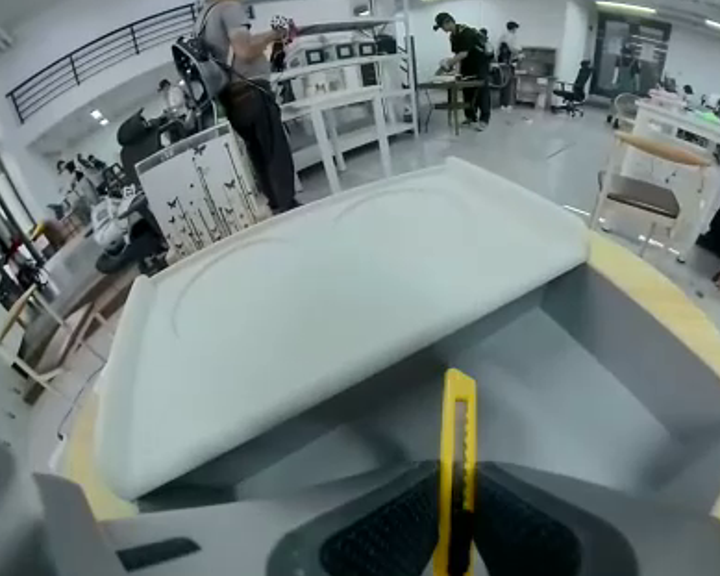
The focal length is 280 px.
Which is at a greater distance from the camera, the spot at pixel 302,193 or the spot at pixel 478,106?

The spot at pixel 478,106

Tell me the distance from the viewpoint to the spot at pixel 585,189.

6 ft

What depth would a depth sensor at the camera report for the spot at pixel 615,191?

3 ft

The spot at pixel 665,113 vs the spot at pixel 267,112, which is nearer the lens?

The spot at pixel 665,113

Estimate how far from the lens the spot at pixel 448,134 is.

11 ft

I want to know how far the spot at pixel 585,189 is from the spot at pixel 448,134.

7 ft

